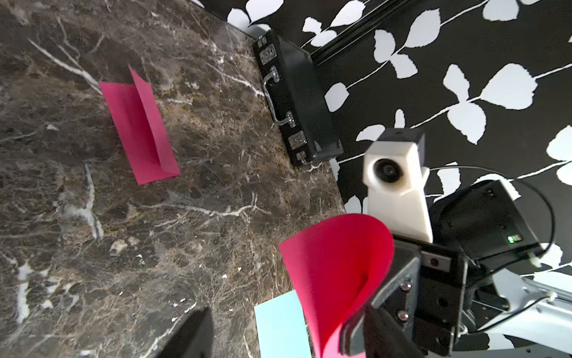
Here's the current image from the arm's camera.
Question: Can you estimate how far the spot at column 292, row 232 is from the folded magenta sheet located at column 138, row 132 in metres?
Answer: 0.310 m.

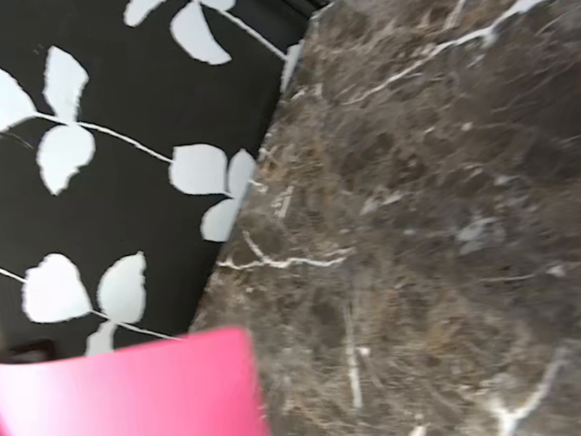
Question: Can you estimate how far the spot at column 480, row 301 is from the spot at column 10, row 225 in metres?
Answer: 0.573 m.

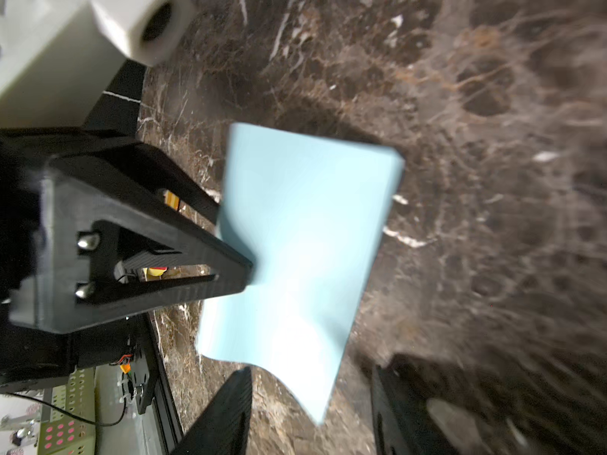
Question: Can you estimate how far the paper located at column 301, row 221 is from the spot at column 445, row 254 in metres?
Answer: 0.061 m.

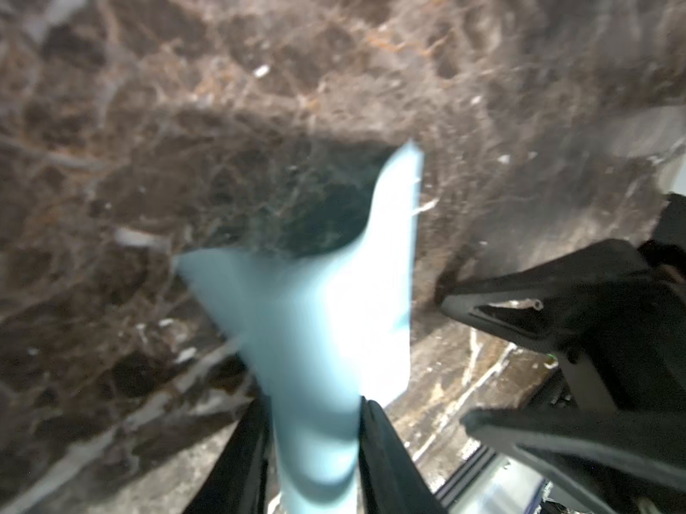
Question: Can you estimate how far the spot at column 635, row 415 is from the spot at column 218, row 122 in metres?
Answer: 0.128 m.

